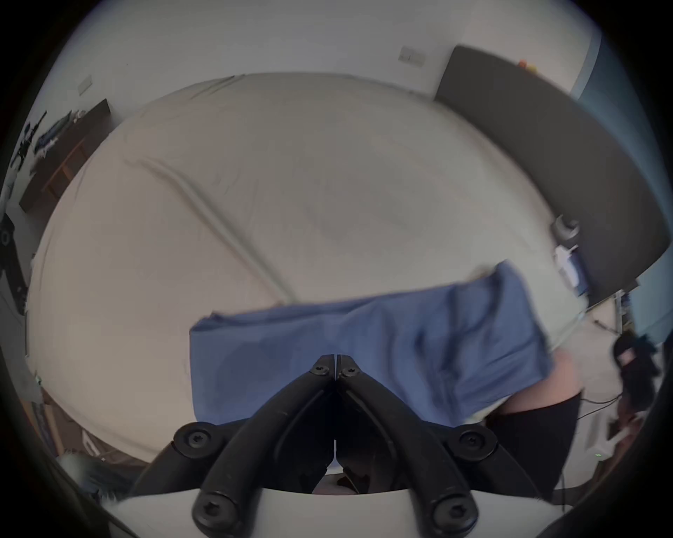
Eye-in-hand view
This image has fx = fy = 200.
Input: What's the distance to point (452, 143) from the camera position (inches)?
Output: about 17.4 inches
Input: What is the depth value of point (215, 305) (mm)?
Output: about 191 millimeters
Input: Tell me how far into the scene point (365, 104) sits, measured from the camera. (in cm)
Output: about 51.3 centimeters
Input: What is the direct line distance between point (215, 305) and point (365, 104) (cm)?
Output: about 71.4 centimeters
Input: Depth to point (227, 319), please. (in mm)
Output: about 188 millimeters
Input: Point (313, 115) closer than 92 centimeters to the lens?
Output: yep
